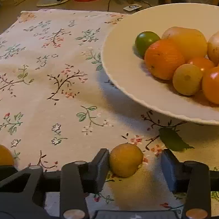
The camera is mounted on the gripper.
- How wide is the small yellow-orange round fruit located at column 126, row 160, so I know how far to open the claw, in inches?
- 0.9 in
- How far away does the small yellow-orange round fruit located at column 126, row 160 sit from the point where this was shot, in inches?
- 5.7 in
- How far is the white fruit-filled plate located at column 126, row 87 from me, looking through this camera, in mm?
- 161 mm
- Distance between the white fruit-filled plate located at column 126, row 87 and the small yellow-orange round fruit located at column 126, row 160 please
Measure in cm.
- 5.6 cm
